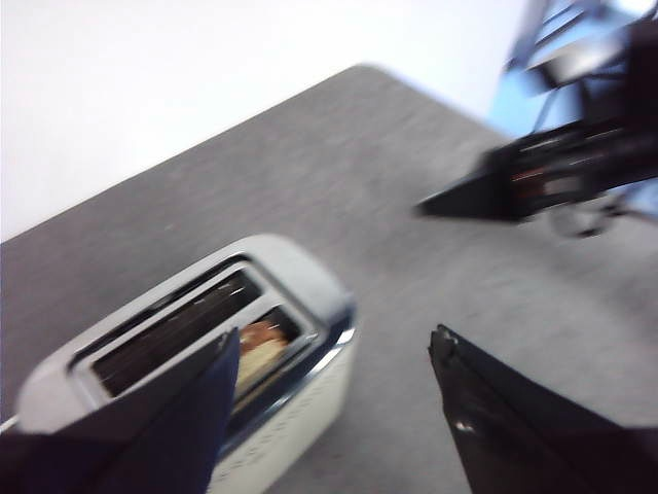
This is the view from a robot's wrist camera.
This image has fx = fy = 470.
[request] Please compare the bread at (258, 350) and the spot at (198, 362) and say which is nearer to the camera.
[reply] the spot at (198, 362)
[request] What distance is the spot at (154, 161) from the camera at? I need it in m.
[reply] approx. 0.766 m
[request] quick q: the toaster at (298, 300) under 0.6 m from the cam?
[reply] yep
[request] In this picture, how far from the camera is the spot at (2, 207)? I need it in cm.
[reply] approx. 61.8 cm
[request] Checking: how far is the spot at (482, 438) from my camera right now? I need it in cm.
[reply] approx. 9.9 cm
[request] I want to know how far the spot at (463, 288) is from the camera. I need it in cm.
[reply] approx. 64.9 cm
